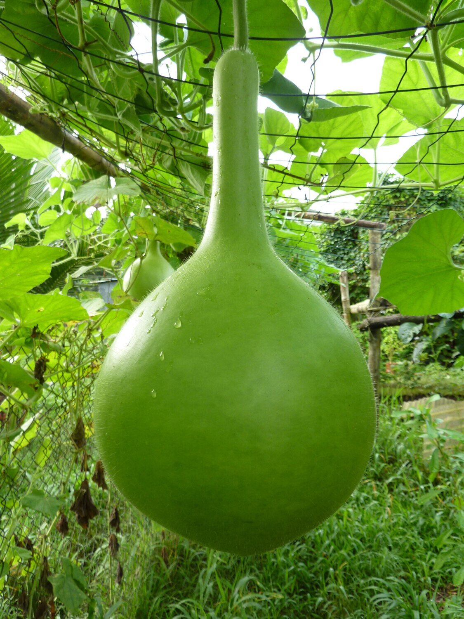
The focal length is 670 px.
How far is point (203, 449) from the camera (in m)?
0.966
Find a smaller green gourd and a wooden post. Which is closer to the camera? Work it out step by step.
Smaller green gourd: pixel (147, 272), depth ≈ 198.1 cm
Wooden post: pixel (372, 295), depth ≈ 497.0 cm
Compare the depths: 198.1 < 497.0
Closer: smaller green gourd
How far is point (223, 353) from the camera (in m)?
0.981
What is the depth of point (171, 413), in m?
0.975
